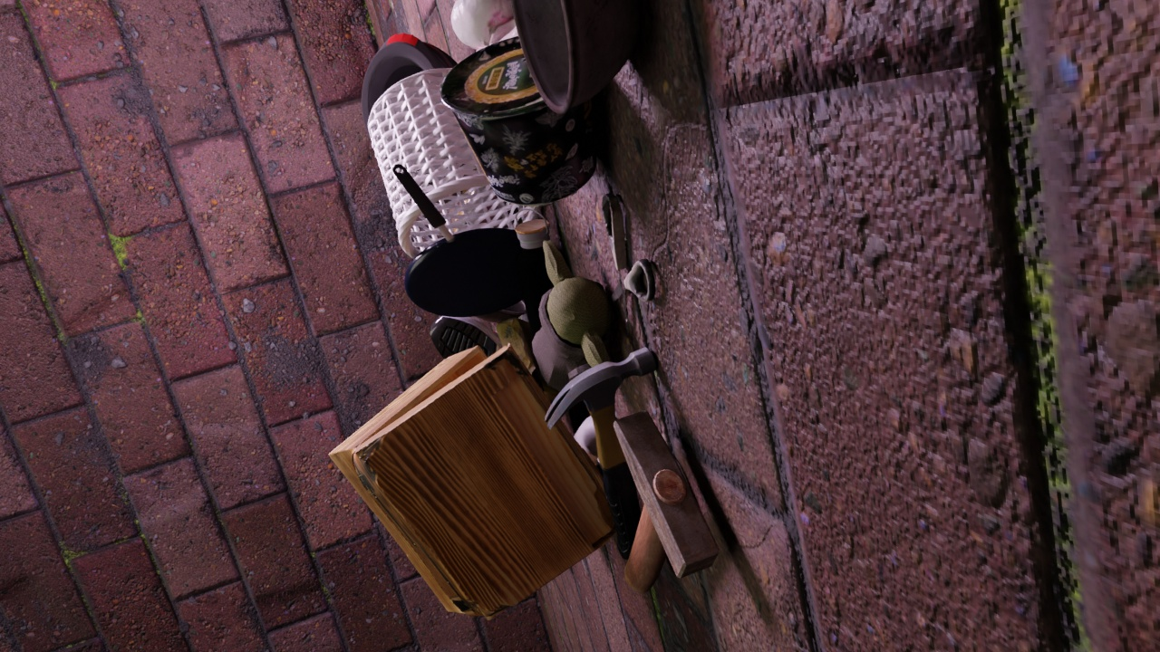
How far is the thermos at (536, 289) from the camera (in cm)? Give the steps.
Edges: (528, 220), (539, 331)
Actual size across the view ≈ 14.4 cm
Size in pixels = √((539 - 528)² + (331 - 220)²) = 112 px
Focal length ≈ 830 px
Distance = focal length × actual size / size in pixels = 830 × 14.4 / 112 = 106.7 cm
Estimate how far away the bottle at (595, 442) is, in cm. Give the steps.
Edges: (579, 426), (619, 462)
Actual size across the view ≈ 6.8 cm
Size in pixels = √((619 - 579)² + (462 - 426)²) = 54 px
Distance = focal length × actual size / size in pixels = 830 × 6.8 / 54 = 104.5 cm
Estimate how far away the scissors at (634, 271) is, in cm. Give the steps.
Edges: (620, 196), (633, 296)
Actual size across the view ≈ 9.7 cm
Size in pixels = √((633 - 620)² + (296 - 196)²) = 101 px
Distance = focal length × actual size / size in pixels = 830 × 9.7 / 101 = 79.7 cm
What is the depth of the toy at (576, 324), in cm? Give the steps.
Edges: (560, 253), (552, 389)
Actual size across the view ≈ 15.2 cm
Size in pixels = √((560 - 552)² + (389 - 253)²) = 136 px
Distance = focal length × actual size / size in pixels = 830 × 15.2 / 136 = 92.8 cm
